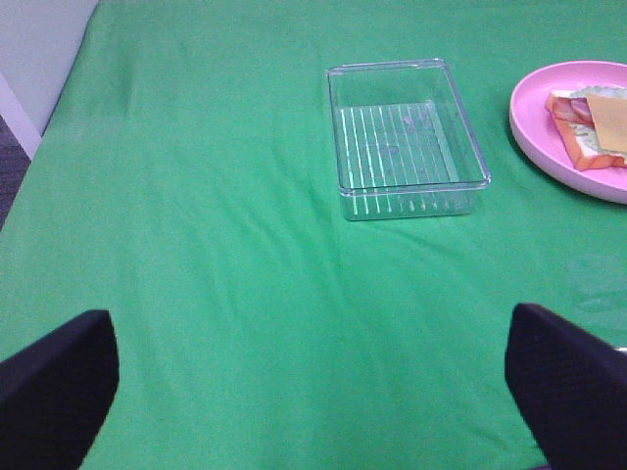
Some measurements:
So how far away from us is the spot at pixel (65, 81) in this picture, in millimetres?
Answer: About 625 millimetres
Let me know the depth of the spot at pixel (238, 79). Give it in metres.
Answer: About 0.612 metres
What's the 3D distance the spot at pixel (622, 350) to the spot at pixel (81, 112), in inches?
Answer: About 23.5 inches
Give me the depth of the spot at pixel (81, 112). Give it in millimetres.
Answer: About 582 millimetres
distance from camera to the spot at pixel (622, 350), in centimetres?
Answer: About 36.9 centimetres
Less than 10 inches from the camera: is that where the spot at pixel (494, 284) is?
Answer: No
